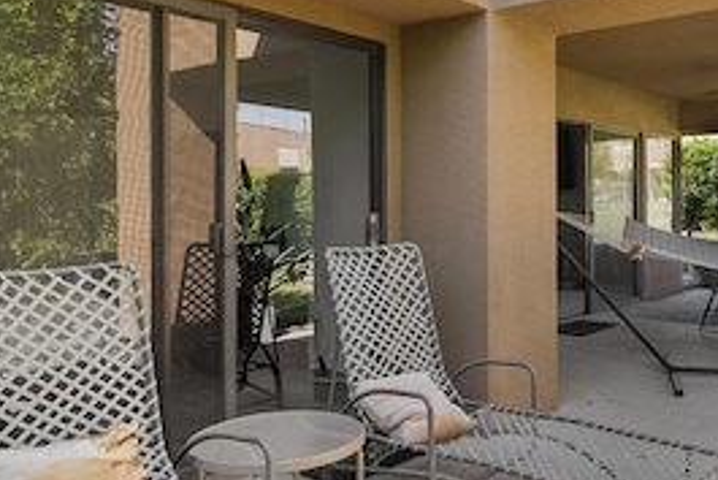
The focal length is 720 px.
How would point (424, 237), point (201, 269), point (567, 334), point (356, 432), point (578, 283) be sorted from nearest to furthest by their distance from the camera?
1. point (356, 432)
2. point (201, 269)
3. point (424, 237)
4. point (567, 334)
5. point (578, 283)

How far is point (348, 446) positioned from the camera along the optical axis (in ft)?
10.6

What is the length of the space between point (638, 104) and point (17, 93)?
25.4ft

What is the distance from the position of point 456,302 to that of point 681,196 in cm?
712

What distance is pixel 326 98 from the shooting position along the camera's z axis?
17.3 ft

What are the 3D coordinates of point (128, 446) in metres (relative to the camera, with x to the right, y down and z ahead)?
(-0.75, 0.70, 2.75)

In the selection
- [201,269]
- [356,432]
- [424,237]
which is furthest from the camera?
[424,237]

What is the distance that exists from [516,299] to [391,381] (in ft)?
4.40

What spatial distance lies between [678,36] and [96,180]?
4936 mm

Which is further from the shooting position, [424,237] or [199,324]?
[424,237]

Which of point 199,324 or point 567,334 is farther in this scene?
point 567,334

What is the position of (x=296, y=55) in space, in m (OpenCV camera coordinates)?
(-0.36, -1.23, 4.94)

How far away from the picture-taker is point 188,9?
158 inches

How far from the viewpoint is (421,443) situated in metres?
3.43

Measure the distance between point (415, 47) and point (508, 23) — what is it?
67 centimetres

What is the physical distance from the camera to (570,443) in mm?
3448

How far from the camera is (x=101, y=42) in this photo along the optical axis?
149 inches

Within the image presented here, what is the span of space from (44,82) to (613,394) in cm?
421

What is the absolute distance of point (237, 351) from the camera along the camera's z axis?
14.6 feet

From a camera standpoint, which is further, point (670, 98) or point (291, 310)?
point (670, 98)

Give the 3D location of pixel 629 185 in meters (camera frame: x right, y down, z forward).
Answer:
(3.77, -0.75, 9.41)

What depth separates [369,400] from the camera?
376 cm

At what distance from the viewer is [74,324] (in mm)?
3147
